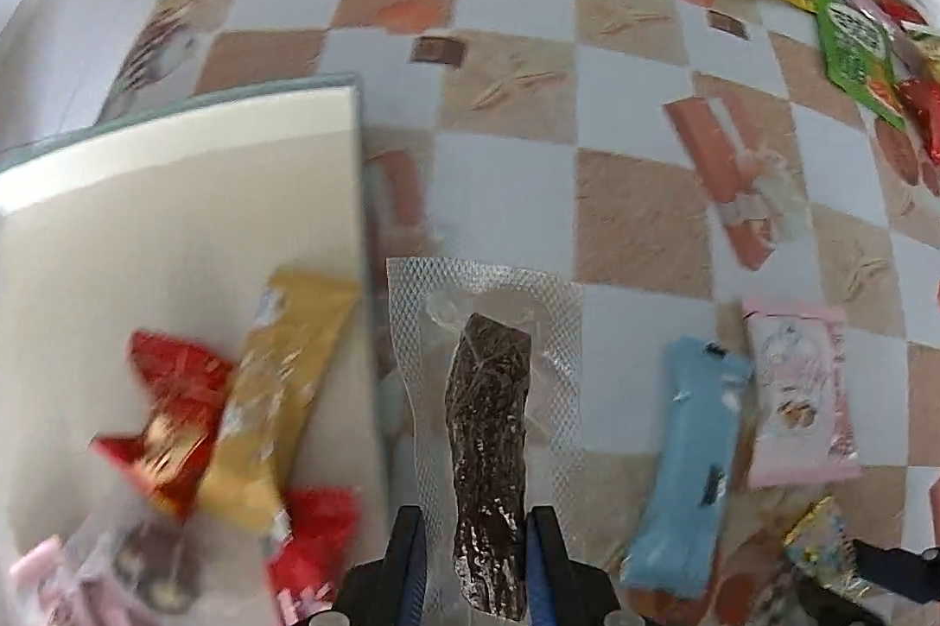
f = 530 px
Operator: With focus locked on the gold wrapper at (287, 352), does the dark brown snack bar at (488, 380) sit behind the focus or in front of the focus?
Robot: in front of the focus
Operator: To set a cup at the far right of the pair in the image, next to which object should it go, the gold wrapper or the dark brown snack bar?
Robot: the dark brown snack bar
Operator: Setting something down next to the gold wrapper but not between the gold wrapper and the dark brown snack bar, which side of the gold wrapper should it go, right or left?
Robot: left
